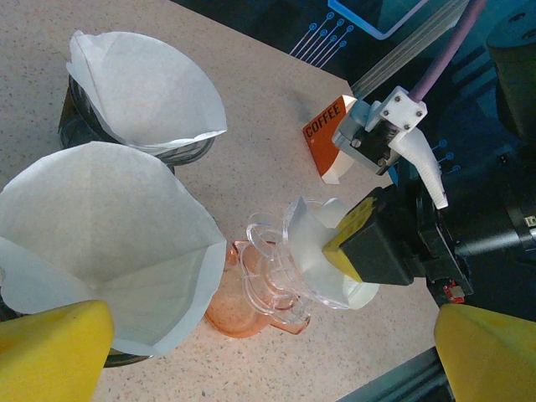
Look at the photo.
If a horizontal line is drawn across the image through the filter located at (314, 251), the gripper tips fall below it.
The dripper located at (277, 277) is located 8.1 inches from the end effector's fingertips.
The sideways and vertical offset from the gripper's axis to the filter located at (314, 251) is 1.3 inches right and 3.3 inches down.
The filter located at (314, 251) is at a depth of 10.4 inches.
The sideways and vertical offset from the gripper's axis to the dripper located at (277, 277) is 0.2 inches right and 4.9 inches down.
